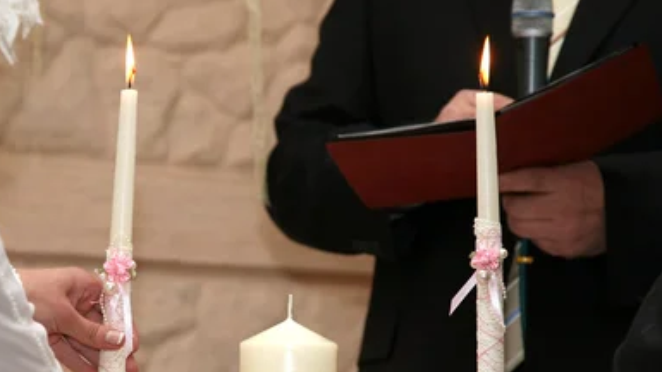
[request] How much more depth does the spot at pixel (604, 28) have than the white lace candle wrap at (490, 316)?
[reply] The spot at pixel (604, 28) is 0.58 metres farther back.
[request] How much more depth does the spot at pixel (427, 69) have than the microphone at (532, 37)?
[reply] The spot at pixel (427, 69) is 0.35 metres farther back.
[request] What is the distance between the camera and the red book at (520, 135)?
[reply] Its depth is about 1.66 metres.
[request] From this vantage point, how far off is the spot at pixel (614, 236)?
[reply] Around 1.87 metres.
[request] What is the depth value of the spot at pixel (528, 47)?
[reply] That's 1.76 metres.
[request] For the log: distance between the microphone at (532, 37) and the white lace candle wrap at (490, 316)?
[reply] I get 0.42 metres.
